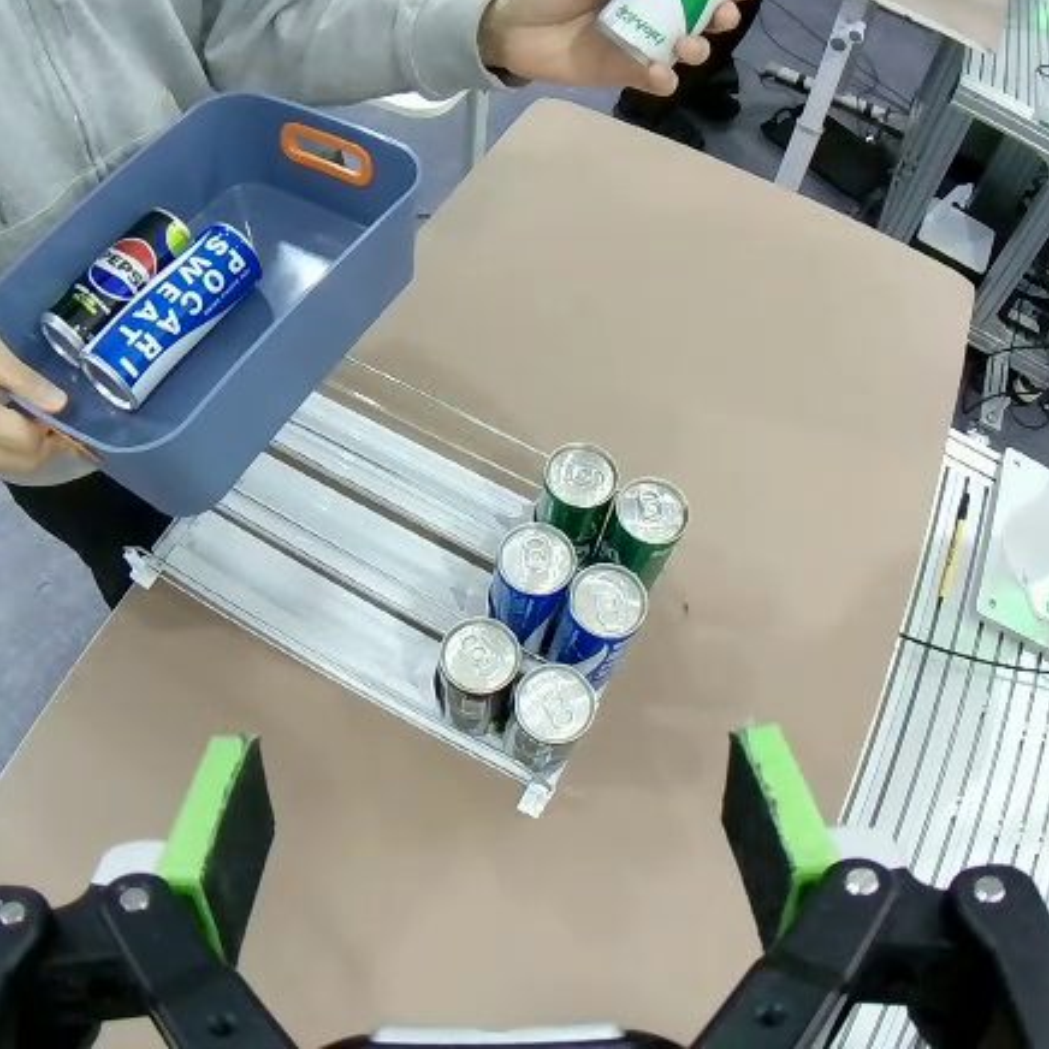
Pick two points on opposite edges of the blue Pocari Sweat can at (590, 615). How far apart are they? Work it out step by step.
Real size ≈ 4.8 cm
Edges: (566, 601), (630, 639)
Size in pixels = √((630 - 566)² + (639 - 601)²) = 74 px
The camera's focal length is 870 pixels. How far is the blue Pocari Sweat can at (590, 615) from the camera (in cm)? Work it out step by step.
Distance from the camera = focal length × real size / size in pixels = 870 × 4.8 / 74 = 56.4 cm
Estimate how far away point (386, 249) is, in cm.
54.1
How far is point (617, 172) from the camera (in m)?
0.973
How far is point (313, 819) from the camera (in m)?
0.597
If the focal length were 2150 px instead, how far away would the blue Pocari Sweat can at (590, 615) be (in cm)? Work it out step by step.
Distance from the camera = focal length × real size / size in pixels = 2150 × 4.8 / 74 = 139.5 cm
